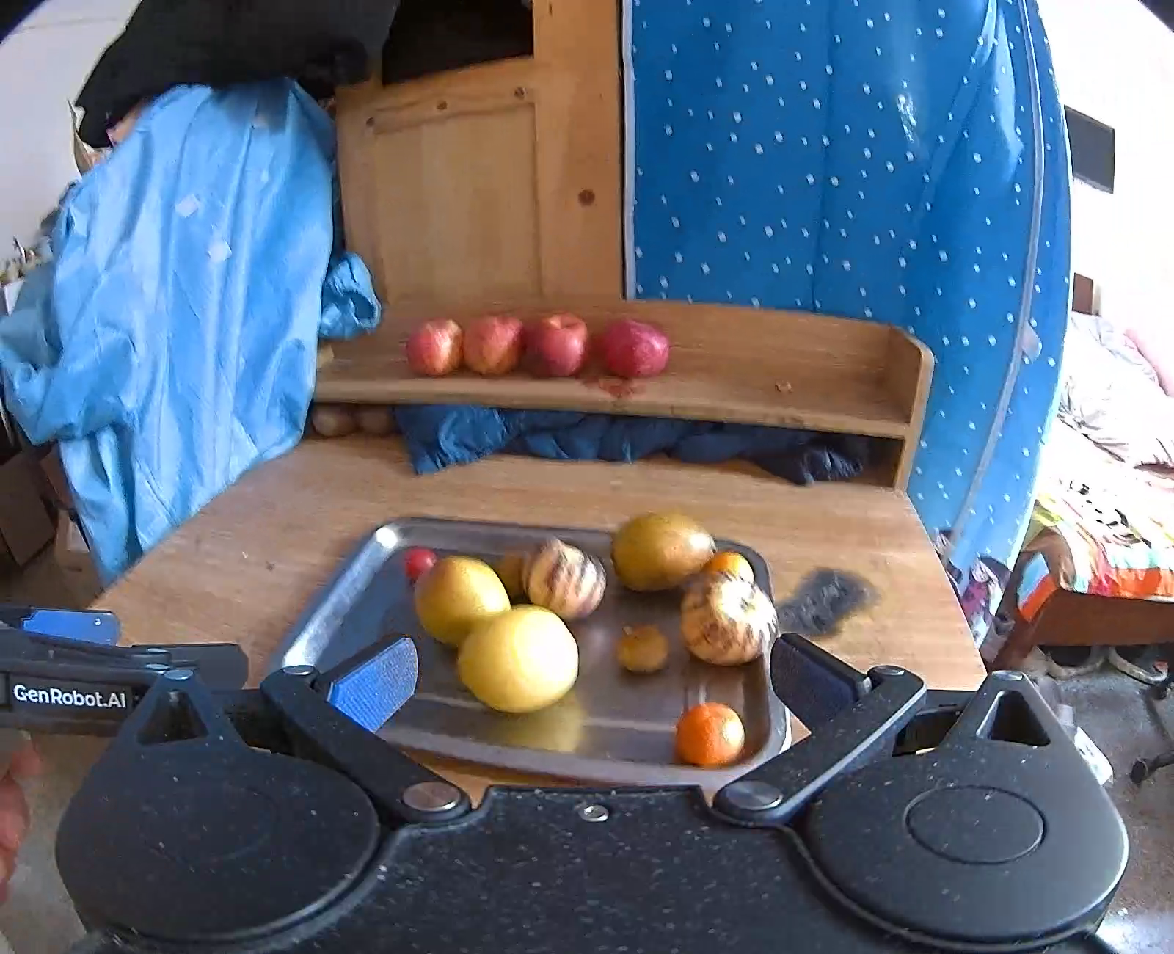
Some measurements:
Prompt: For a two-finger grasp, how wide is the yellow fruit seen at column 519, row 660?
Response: approx. 0.063 meters

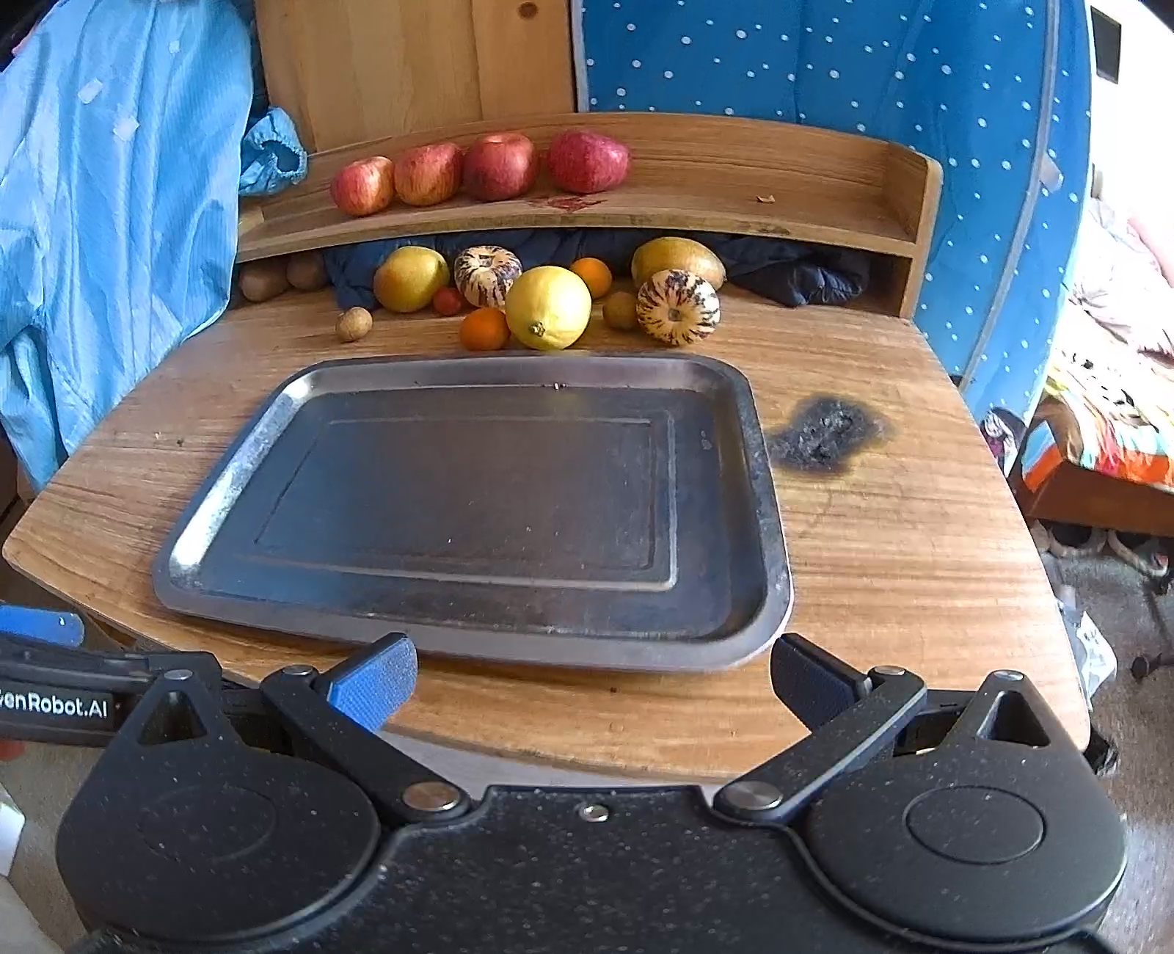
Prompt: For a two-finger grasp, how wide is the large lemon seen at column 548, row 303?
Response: approx. 0.055 meters

